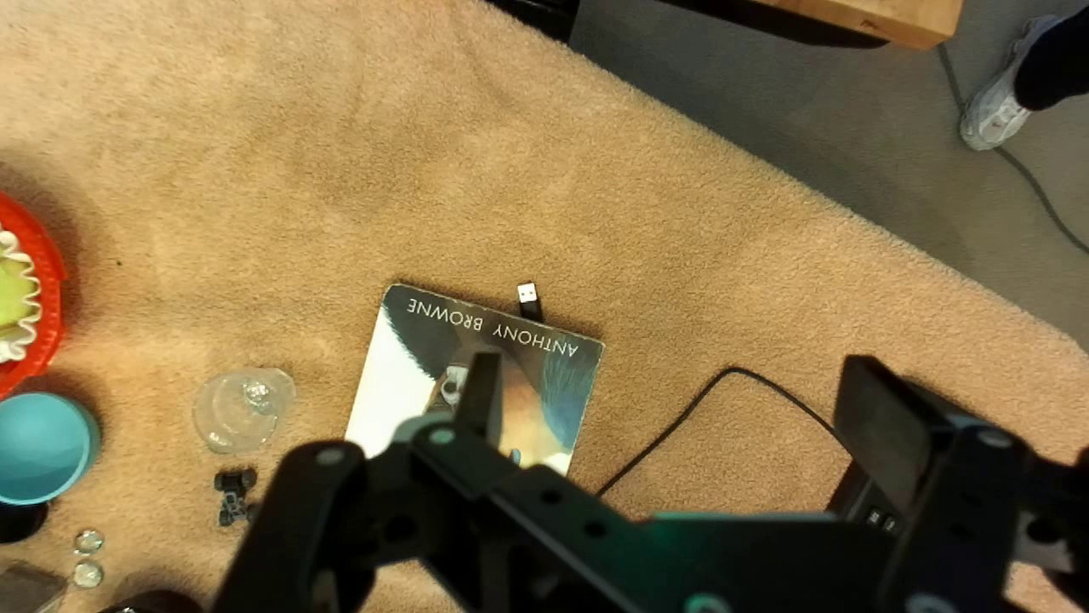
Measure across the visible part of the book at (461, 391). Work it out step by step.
Actual size ~ 16.0 cm
Opposite edges: (364, 364), (580, 426)
Size in the image = sqrt((580 - 364)**2 + (426 - 364)**2) = 225 px
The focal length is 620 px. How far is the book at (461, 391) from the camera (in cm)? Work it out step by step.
Depth = focal length * actual size / size in the image = 620 * 16.0 / 225 = 44.1 cm
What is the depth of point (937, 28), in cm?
42.9
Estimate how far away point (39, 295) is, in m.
0.385
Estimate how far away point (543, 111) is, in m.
0.447
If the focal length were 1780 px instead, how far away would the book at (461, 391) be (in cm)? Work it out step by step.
Depth = focal length * actual size / size in the image = 1780 * 16.0 / 225 = 126.6 cm
